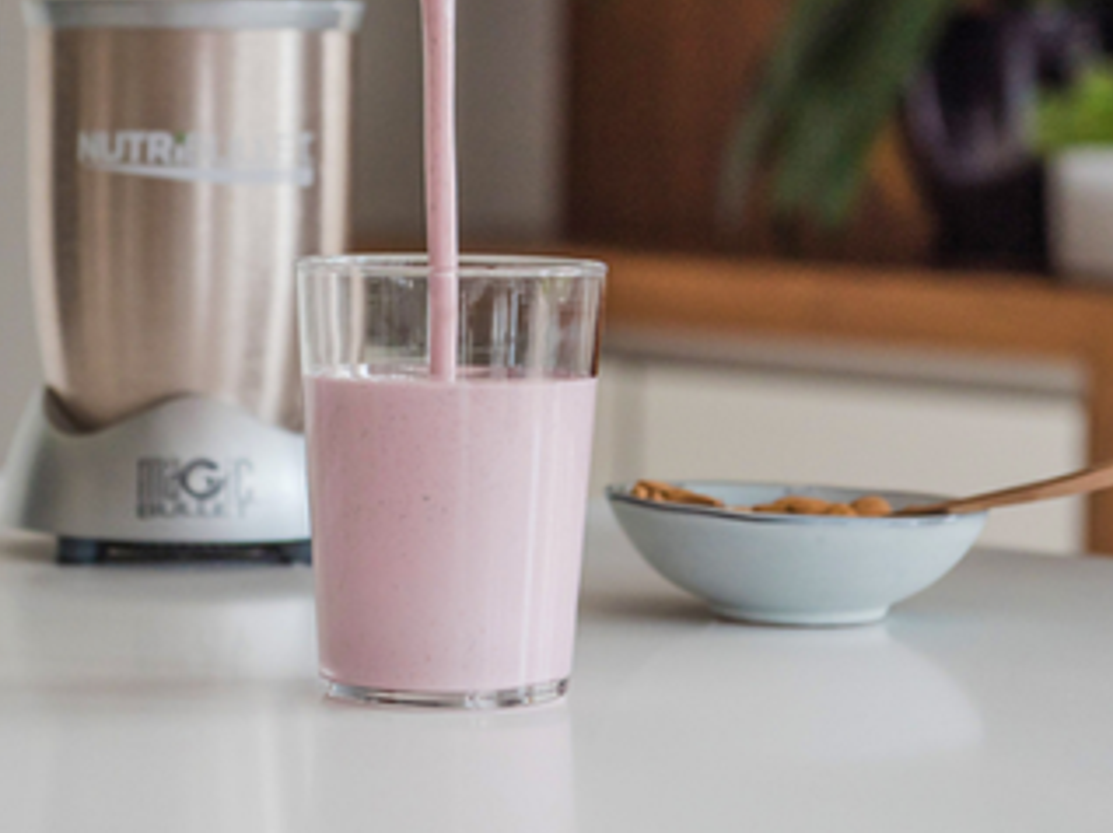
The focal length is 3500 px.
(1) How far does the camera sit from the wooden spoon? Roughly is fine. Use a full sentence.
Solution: Measured from the camera, the wooden spoon is 1.15 m away.
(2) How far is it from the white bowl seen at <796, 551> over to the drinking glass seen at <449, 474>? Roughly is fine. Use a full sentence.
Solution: The actual distance between the white bowl seen at <796, 551> and the drinking glass seen at <449, 474> is close to 0.15 m.
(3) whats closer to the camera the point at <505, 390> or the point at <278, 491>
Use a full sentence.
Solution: Depth-wise, of the point at <505, 390> and the point at <278, 491>, the nearer is the point at <505, 390>.
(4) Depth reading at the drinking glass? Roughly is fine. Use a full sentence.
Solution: The drinking glass lies at roughly 0.98 m from the camera.
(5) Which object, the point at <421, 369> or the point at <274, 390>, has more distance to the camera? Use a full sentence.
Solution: Looking at the point at <421, 369> and the point at <274, 390>, the one further back is the point at <274, 390>.
